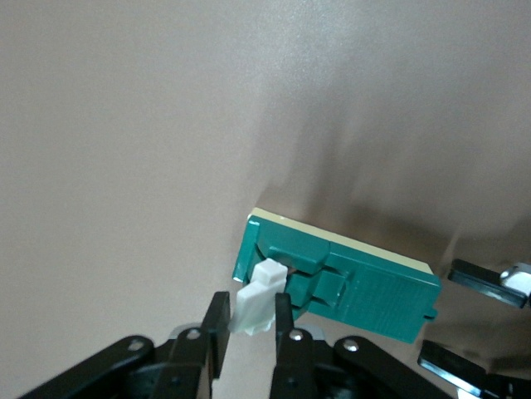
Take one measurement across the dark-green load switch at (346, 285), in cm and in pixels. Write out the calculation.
True size ≈ 12.1 cm
Opposite edges: (240, 250), (435, 315)
Apparent size = √((435 − 240)² + (315 − 250)²) = 206 px
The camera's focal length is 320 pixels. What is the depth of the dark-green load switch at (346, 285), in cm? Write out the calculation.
Distance from the camera = focal length × true size / apparent size = 320 × 12.1 / 206 = 18.8 cm
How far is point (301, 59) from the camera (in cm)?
18.4
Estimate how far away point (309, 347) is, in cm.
11.0
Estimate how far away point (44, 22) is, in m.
0.205
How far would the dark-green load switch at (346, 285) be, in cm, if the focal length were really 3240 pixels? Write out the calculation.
Distance from the camera = focal length × true size / apparent size = 3240 × 12.1 / 206 = 190.3 cm
